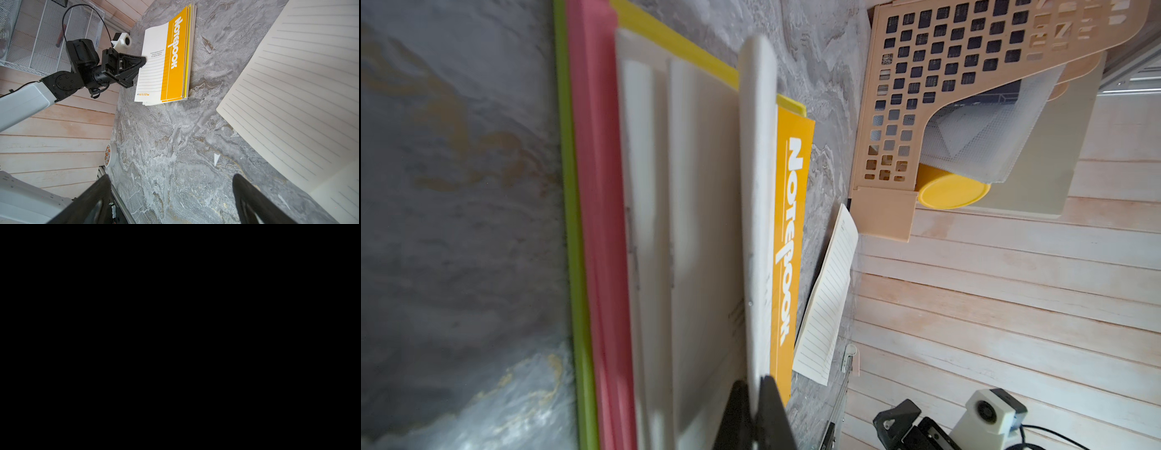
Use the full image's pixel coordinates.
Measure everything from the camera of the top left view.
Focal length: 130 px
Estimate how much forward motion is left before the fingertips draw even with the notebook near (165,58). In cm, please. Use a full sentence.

Only counting the approach direction, the notebook near (165,58) is forward of the fingertip plane by 27 centimetres.

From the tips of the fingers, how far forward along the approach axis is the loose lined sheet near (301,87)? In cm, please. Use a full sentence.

Along where the gripper points, the separation between its tips and the loose lined sheet near (301,87) is 8 centimetres.

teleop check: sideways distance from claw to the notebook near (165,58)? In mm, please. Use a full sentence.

Seen from the wrist camera, the notebook near (165,58) is offset from the fingertips by 22 millimetres left.

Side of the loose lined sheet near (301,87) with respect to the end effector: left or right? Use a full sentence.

Measured against the claw, the loose lined sheet near (301,87) lies right.

